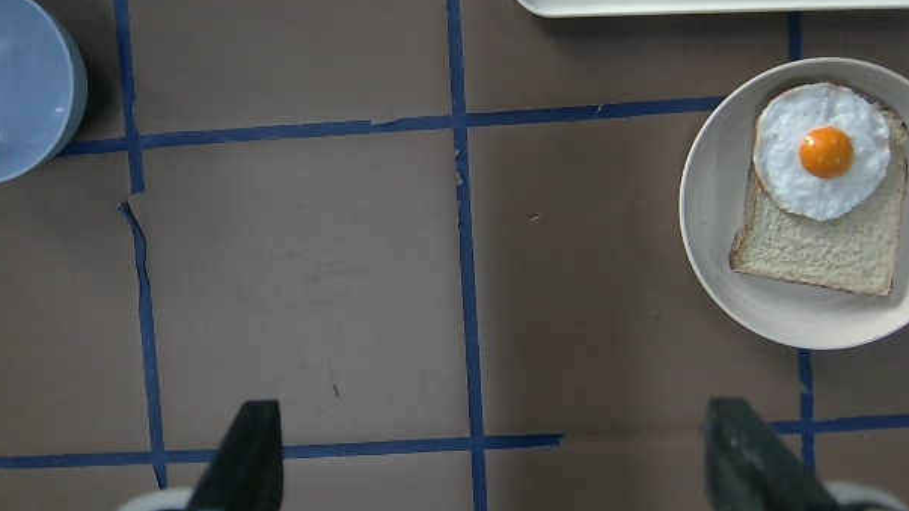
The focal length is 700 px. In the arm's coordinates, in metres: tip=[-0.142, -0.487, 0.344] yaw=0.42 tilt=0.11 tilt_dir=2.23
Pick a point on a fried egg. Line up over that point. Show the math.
Fried egg: pixel (823, 156)
Going straight down, the gripper lands at: (468, 243)
Error right in the picture ≈ 0.235 m
Error up in the picture ≈ 0.058 m
Picture right, in the arm's axes = (cos(yaw), sin(yaw)) = (cos(0.42), sin(0.42)) = (0.913, 0.408)
Picture up, in the arm's axes = (-sin(yaw), cos(yaw)) = (-0.408, 0.913)
Move = error right × picture right + error up × picture up = 0.235 × (0.913, 0.408) + 0.058 × (-0.408, 0.913) = (0.191, 0.149) m
Target = tip + move = (-0.142, -0.487) + (0.191, 0.149) = (0.049, -0.338) m
Distance to move = √(0.191² + 0.149²) = 0.242 m
Lined up already (within 0.02 m)? 0.242 ≥ 0.02, so no
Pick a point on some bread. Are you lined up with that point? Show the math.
Bread: pixel (846, 253)
Going straight down, the gripper lands at: (468, 243)
Error right in the picture ≈ 0.260 m
Error up in the picture ≈ -0.010 m
Picture right, in the arm's axes = (cos(yaw), sin(yaw)) = (cos(0.42), sin(0.42)) = (0.913, 0.408)
Picture up, in the arm's axes = (-sin(yaw), cos(yaw)) = (-0.408, 0.913)
Move = error right × picture right + error up × picture up = 0.260 × (0.913, 0.408) + (-0.010) × (-0.408, 0.913) = (0.241, 0.097) m
Target = tip + move = (-0.142, -0.487) + (0.241, 0.097) = (0.099, -0.390) m
Distance to move = √(0.241² + 0.097²) = 0.260 m
Lined up (within 0.02 m)? 0.260 ≥ 0.02, so no
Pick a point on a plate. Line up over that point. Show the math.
Plate: pixel (802, 315)
Going straight down, the gripper lands at: (468, 243)
Error right in the picture ≈ 0.233 m
Error up in the picture ≈ -0.054 m
Picture right, in the arm's axes = (cos(yaw), sin(yaw)) = (cos(0.42), sin(0.42)) = (0.913, 0.408)
Picture up, in the arm's axes = (-sin(yaw), cos(yaw)) = (-0.408, 0.913)
Move = error right × picture right + error up × picture up = 0.233 × (0.913, 0.408) + (-0.054) × (-0.408, 0.913) = (0.235, 0.046) m
Target = tip + move = (-0.142, -0.487) + (0.235, 0.046) = (0.093, -0.441) m
Distance to move = √(0.235² + 0.046²) = 0.239 m
Lined up already (within 0.02 m)? 0.239 ≥ 0.02, so no
